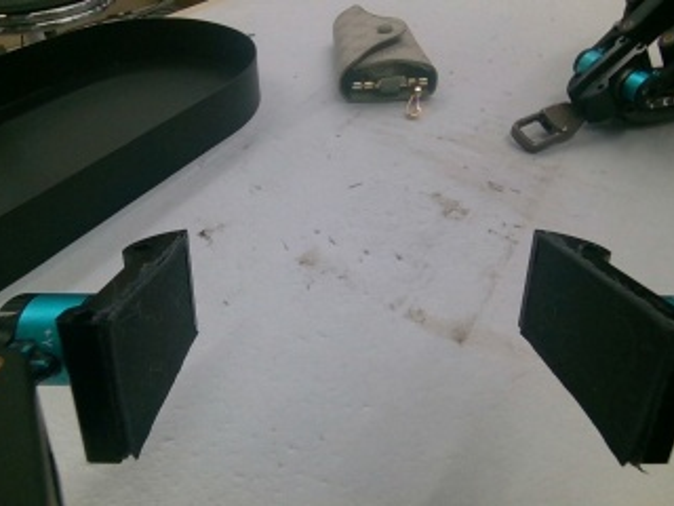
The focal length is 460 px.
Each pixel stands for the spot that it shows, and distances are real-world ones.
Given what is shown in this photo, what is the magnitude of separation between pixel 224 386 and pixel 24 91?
0.876 feet

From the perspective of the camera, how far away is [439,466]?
0.439 ft

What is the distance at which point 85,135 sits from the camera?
0.265 meters

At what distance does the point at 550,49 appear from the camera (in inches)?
14.56

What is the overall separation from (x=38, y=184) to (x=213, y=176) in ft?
0.302

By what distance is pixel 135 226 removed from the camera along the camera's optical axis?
20.7 centimetres

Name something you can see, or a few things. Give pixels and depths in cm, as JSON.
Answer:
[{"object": "pouch", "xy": [384, 55], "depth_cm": 28.5}]

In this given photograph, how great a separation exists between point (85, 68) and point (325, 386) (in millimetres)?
297

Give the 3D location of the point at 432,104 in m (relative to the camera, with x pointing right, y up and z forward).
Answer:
(0.063, 0.098, 0.303)

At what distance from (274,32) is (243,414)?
362 mm

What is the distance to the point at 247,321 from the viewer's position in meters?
0.168

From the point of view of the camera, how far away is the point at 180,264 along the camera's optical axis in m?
0.097

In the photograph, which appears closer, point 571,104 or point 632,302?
point 632,302

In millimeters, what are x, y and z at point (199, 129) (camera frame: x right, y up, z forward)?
(-75, 67, 243)

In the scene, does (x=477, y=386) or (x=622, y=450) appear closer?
(x=622, y=450)

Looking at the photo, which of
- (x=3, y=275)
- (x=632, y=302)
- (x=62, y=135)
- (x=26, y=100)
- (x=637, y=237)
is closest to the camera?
(x=632, y=302)

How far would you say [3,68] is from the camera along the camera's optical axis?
276 millimetres

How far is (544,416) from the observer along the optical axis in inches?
5.78
